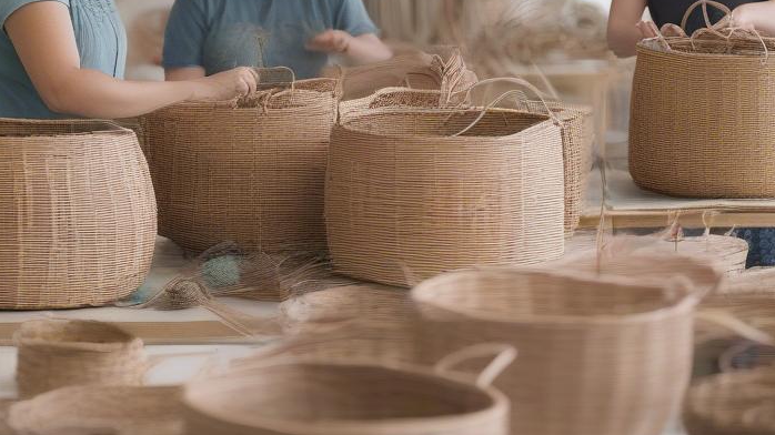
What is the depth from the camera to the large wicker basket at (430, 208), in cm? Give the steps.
Edges: (324, 196), (565, 196)
Actual span parallel to the image plane ~ 33.3 cm
Span in pixels = 565 - 324 = 241 px
Focal length ~ 1520 px
Depth = focal length * actual span / span in pixels = 1520 * 33.3 / 241 = 210.0 cm
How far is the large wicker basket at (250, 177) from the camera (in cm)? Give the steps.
Edges: (136, 128), (332, 128)
Actual span parallel to the image plane ~ 30.4 cm
Span in pixels = 332 - 136 = 196 px
Depth = focal length * actual span / span in pixels = 1520 * 30.4 / 196 = 235.8 cm
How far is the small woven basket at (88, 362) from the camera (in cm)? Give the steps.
Edges: (15, 361), (143, 345)
Actual span parallel to the image plane ~ 14.4 cm
Span in pixels = sqrt((143 - 15)**2 + (361 - 345)**2) = 129 px
Depth = focal length * actual span / span in pixels = 1520 * 14.4 / 129 = 169.7 cm
